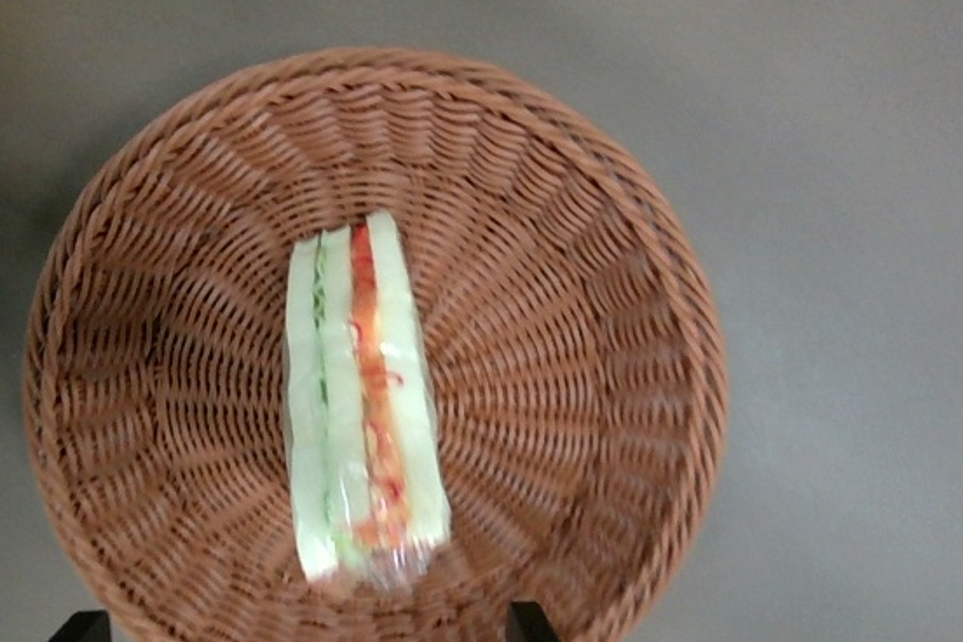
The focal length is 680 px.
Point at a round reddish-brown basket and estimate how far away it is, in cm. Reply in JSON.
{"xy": [573, 341], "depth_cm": 31.8}
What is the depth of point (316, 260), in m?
0.283
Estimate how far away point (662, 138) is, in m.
0.313
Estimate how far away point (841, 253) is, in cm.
32.1
